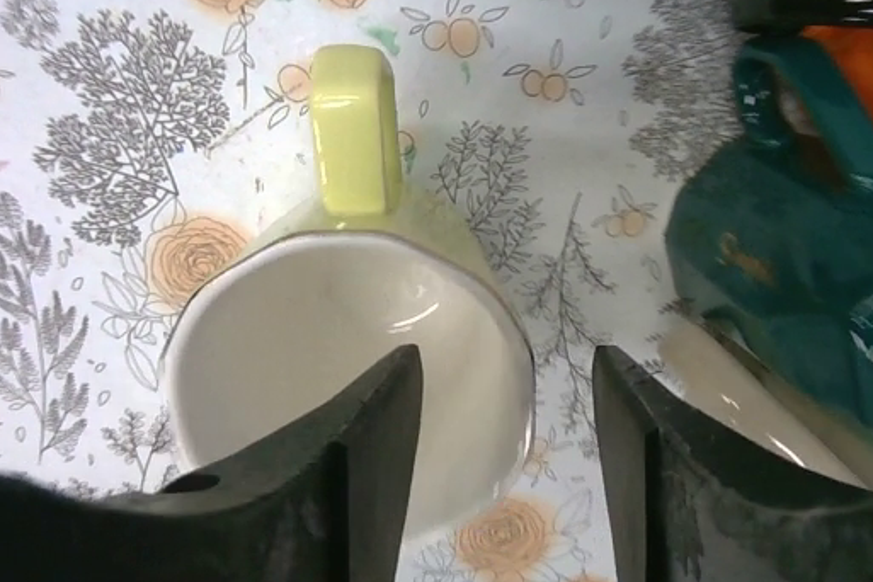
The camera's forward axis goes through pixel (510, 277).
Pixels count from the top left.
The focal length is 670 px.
- Estimate where the cream mug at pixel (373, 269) is relative to the camera in 3D, returning x, y, z in cm with axes x right, y down, z forward.
= [-5.0, -0.3, 24.2]
- With the camera at the origin and axes x right, y down, z forward, what are the coordinates of the handle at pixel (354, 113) in cm?
= [-3.3, -3.5, 14.1]
